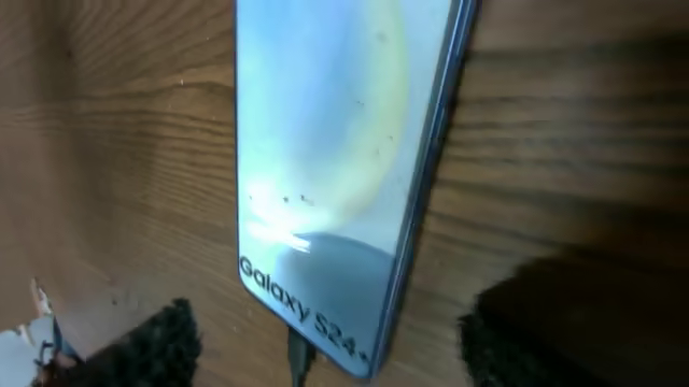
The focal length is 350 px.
gripper advance to level with the phone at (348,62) (millimetres) = 25
wrist image vertical delta from the tool axis to the phone (millimetres; use signs: + is down) = -64
